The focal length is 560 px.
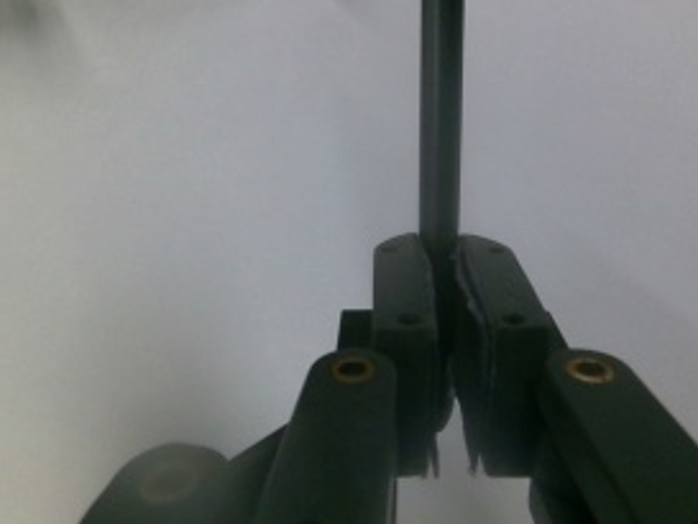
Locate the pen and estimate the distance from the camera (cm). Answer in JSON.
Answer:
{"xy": [438, 83], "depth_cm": 7.7}

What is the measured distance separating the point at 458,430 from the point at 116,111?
205 mm

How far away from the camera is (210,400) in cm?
16.6

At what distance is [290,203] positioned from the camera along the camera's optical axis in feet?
0.647

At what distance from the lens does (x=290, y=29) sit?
0.824ft

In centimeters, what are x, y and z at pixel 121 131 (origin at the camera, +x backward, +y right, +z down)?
(-24.3, -9.7, -5.6)

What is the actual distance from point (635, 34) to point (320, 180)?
0.129 m

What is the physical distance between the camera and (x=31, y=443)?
17.6cm

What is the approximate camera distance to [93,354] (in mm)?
187

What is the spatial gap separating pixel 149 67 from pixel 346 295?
164mm

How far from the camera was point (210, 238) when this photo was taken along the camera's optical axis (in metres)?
0.199

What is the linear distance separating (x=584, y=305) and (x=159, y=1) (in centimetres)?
26.3

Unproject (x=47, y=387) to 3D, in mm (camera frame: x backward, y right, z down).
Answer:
(-185, -96, 40)

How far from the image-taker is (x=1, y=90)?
0.283 meters

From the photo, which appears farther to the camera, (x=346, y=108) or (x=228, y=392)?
(x=346, y=108)

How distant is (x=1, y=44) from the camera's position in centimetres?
30.7

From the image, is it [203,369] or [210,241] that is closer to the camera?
[203,369]

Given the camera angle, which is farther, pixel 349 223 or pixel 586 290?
pixel 349 223
